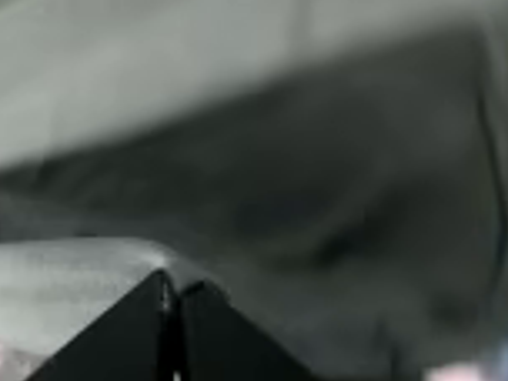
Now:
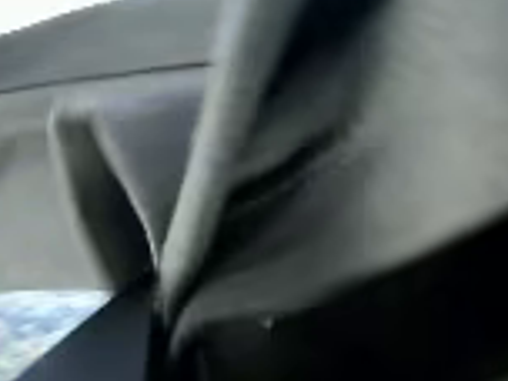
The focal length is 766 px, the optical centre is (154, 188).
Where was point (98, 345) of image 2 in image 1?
on the gripper
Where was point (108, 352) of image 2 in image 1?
on the gripper
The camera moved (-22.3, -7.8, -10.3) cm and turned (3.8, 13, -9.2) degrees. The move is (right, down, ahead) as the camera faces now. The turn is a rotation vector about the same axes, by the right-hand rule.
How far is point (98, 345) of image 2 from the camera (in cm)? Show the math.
In image 1: it moves with the camera, so can't triangulate
Depth ≈ 12.5 cm
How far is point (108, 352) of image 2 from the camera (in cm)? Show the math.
In image 1: it moves with the camera, so can't triangulate
Depth ≈ 12.1 cm
